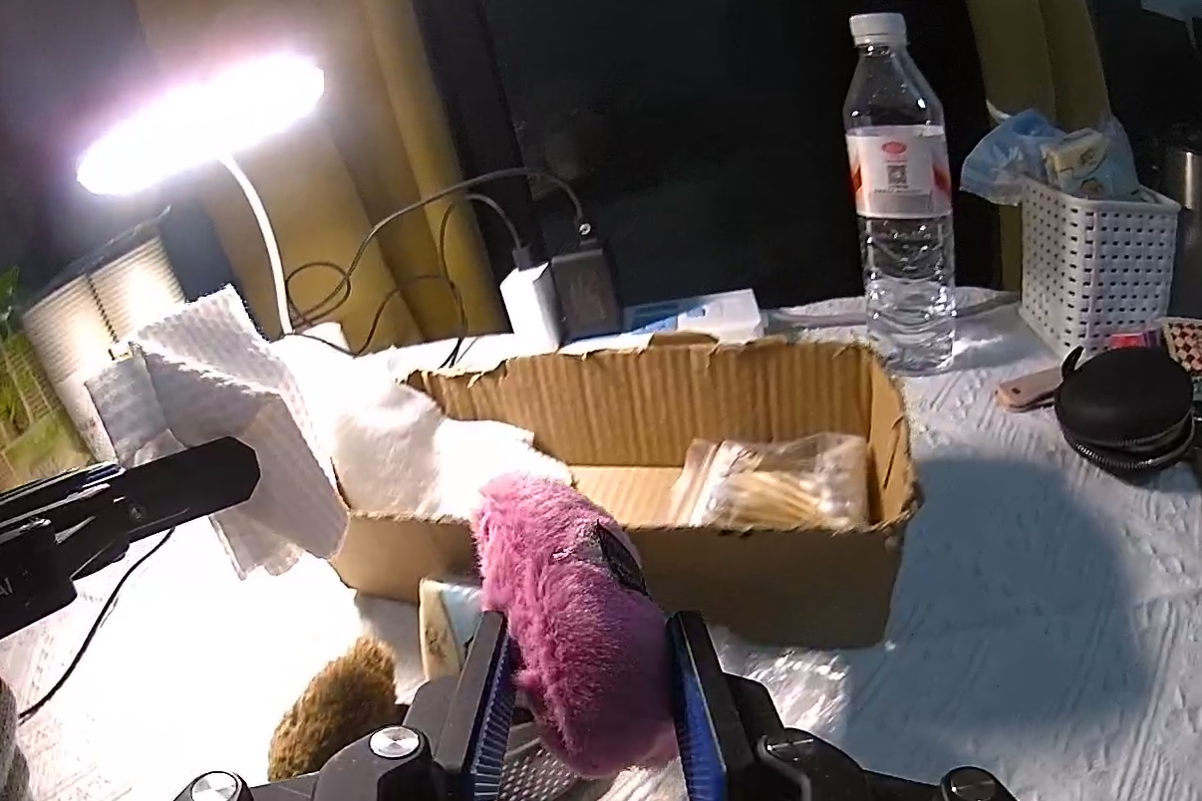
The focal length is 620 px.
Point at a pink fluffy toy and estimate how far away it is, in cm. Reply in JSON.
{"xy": [556, 559], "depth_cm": 11.5}
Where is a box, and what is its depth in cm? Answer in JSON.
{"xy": [623, 414], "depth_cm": 32.4}
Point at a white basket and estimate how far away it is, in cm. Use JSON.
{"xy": [1098, 262], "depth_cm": 26.8}
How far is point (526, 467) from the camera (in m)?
0.33
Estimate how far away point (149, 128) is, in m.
0.23
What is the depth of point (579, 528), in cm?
12.1
